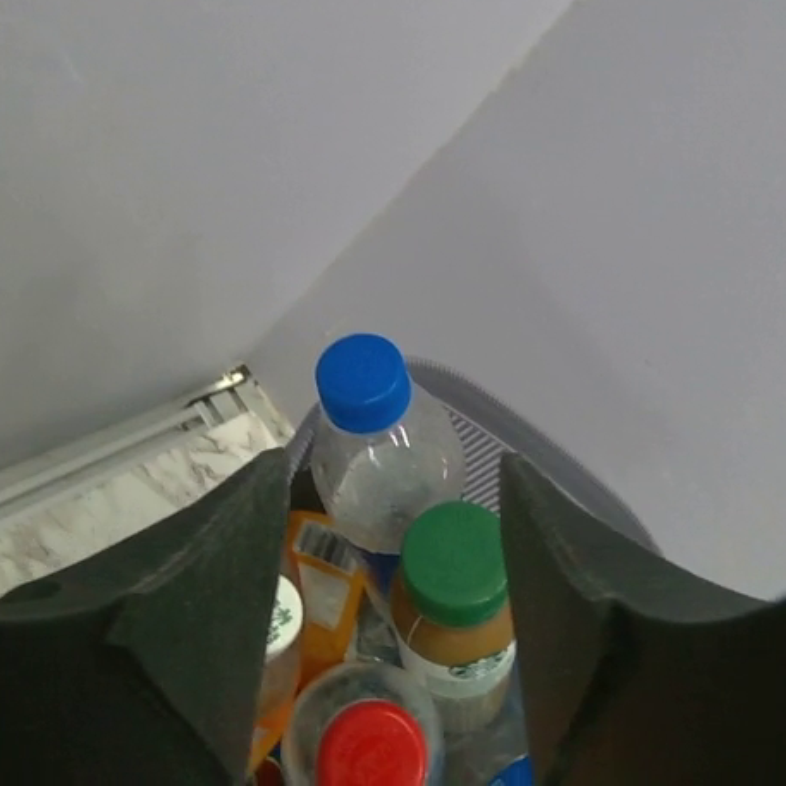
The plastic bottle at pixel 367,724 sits 9.4 cm from the gripper's fingertips.
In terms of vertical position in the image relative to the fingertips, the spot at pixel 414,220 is further up.
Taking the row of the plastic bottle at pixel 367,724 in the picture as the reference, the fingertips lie above it.
